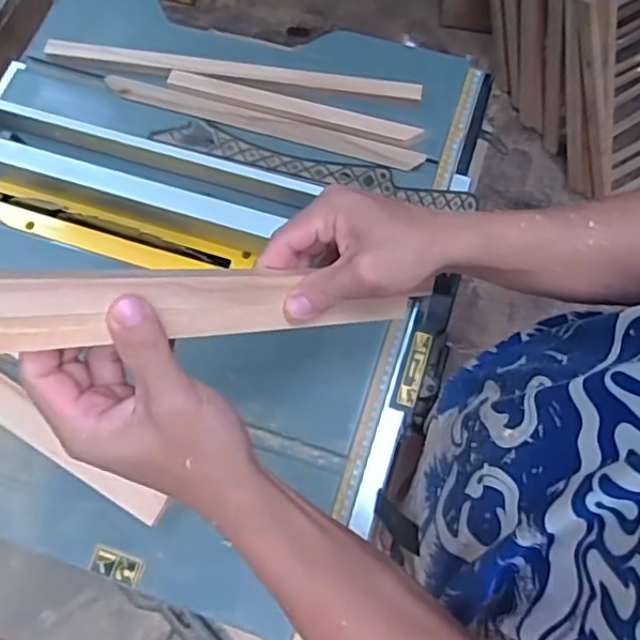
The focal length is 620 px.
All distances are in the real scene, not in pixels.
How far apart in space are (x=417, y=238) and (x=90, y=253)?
0.482 m

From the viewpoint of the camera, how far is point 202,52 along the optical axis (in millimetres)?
780

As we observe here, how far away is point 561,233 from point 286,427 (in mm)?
369

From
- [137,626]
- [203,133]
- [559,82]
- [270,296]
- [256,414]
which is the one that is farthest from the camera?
[559,82]

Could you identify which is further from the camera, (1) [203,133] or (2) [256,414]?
(1) [203,133]

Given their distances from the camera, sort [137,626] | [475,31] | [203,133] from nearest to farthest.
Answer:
[203,133] < [137,626] < [475,31]

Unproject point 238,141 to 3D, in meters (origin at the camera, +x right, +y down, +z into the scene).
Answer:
(-0.098, -0.217, 0.744)

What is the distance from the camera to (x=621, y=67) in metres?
1.779

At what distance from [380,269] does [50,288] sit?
0.180 m

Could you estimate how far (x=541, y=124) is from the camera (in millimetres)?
1731

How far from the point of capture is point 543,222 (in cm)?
40.2

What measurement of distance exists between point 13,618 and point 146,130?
28.22 inches

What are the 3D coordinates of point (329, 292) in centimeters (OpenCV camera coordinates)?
(0.6, -1.8, 38.6)

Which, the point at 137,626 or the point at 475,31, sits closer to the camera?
the point at 137,626

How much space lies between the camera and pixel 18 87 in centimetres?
81.1

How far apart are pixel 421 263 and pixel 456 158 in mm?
399

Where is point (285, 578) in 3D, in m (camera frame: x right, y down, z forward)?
(-0.017, 0.132, 0.342)

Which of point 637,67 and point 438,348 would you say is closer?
point 438,348

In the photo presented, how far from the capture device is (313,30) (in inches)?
74.33

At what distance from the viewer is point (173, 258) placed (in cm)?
72.0

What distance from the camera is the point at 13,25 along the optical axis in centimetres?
89.5

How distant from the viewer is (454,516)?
0.457m

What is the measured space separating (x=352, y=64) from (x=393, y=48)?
5.8 centimetres
